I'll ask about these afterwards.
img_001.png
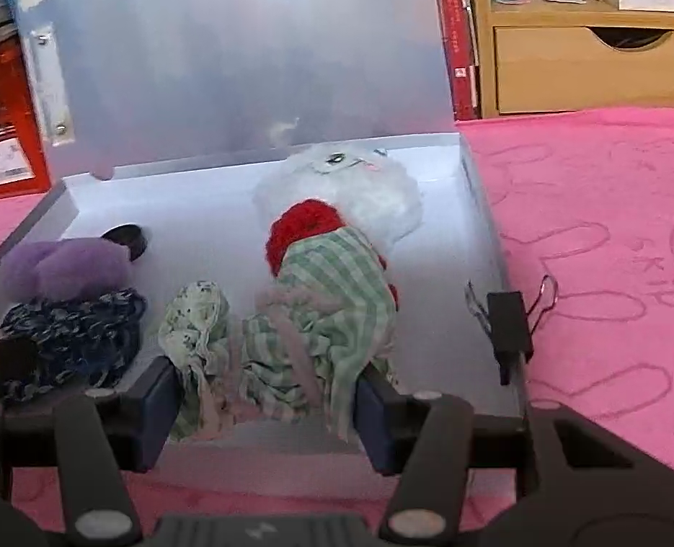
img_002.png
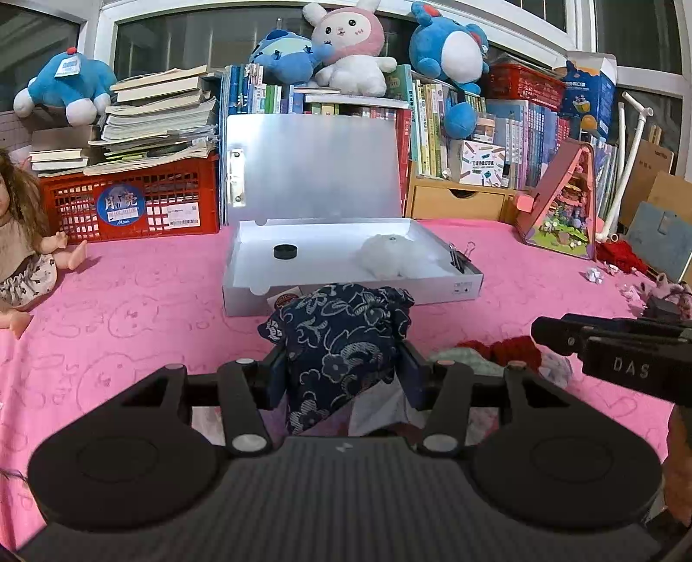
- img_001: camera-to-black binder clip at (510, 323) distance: 19.7 centimeters.
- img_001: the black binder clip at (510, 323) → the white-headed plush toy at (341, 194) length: 12.5 centimeters.
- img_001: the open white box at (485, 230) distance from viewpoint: 25.2 centimeters.
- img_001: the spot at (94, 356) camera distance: 23.5 centimeters.
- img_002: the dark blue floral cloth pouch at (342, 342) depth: 12.8 centimeters.
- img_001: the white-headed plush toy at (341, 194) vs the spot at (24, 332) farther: The white-headed plush toy at (341, 194).
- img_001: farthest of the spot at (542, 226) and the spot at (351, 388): The spot at (542, 226).
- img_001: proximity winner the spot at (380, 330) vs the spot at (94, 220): The spot at (380, 330).
